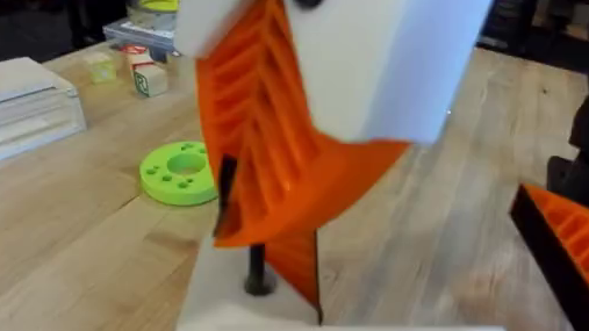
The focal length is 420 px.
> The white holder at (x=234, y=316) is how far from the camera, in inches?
approximately 4.8 in
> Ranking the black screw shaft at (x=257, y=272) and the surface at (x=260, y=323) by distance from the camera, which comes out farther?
the black screw shaft at (x=257, y=272)
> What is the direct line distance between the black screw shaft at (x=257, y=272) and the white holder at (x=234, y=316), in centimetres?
approximately 3.8 cm
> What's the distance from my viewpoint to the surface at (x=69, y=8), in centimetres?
approximately 249.7 cm
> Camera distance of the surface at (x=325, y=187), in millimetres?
approximately 110 mm
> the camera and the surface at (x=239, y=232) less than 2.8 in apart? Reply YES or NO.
NO
